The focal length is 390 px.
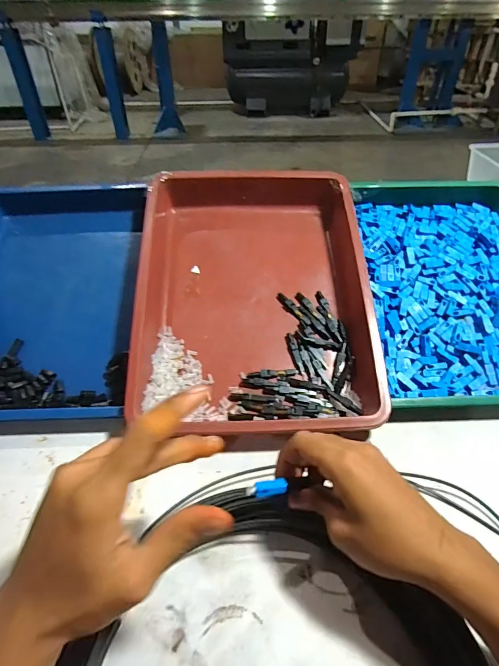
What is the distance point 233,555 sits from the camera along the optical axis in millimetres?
330

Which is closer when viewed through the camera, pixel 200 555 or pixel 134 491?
pixel 200 555

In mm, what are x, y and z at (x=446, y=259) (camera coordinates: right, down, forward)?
(258, -97, 514)

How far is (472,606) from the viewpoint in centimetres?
23.0

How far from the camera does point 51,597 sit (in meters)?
0.199

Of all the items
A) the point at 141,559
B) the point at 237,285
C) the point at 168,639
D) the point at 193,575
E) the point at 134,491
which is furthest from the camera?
the point at 237,285

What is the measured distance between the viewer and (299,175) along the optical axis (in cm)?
55.2

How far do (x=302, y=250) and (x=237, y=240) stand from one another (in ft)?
0.292

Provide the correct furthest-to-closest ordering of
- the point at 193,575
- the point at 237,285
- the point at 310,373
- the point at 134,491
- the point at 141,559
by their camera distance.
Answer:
the point at 237,285 > the point at 310,373 > the point at 134,491 > the point at 193,575 > the point at 141,559

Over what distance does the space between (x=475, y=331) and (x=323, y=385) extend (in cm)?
20.0

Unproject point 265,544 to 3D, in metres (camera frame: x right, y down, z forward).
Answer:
(0.014, 0.183, 0.339)

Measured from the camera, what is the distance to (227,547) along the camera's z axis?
0.336m

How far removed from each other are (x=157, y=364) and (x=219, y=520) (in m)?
0.252

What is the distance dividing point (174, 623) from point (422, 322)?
396 millimetres

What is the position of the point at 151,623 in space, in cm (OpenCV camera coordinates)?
(-7.3, 21.6, 29.2)

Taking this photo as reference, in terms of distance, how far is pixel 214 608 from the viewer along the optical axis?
0.986ft

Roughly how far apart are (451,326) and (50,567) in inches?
18.26

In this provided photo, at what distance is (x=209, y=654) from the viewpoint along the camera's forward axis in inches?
10.99

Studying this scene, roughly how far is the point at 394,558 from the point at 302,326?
27.7cm

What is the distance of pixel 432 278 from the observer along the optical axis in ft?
1.645

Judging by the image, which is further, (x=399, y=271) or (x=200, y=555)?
(x=399, y=271)

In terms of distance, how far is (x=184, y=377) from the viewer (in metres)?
0.445

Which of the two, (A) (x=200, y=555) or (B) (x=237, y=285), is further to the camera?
(B) (x=237, y=285)
